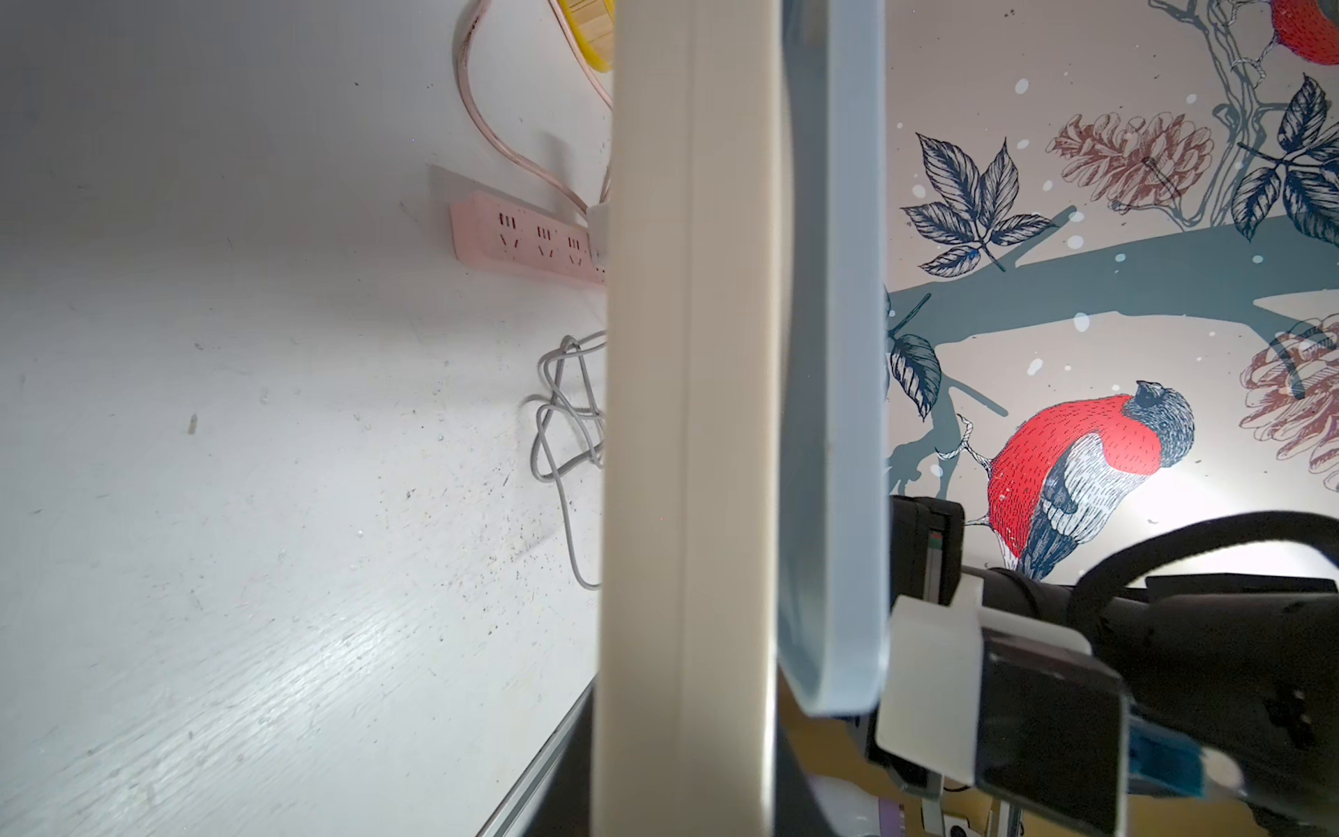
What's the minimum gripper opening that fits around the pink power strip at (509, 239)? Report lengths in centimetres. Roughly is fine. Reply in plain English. The width across the pink power strip at (509, 239) works out to 5 cm.
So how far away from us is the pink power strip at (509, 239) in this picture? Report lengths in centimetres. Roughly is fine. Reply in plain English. The distance between the lens and the pink power strip at (509, 239) is 35 cm.
